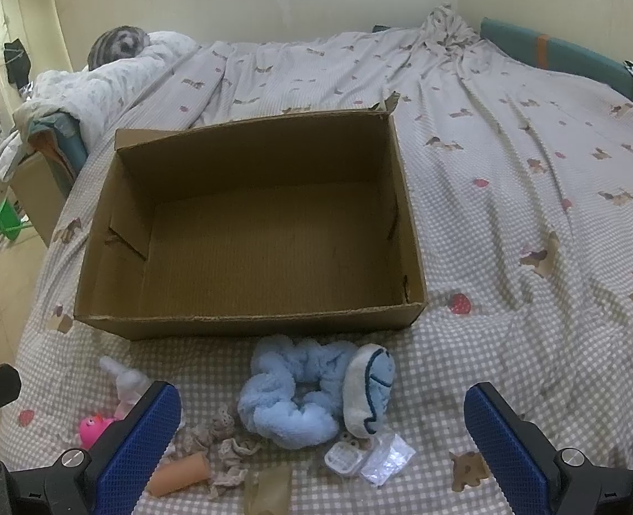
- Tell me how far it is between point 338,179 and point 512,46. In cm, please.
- 129.5 centimetres.
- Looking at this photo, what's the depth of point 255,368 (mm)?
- 236 millimetres.
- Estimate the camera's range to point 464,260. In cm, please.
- 34.3 centimetres.
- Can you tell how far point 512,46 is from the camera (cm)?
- 104.0 centimetres.
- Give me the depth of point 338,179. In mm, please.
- 378 millimetres.
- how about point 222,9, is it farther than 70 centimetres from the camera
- Yes.
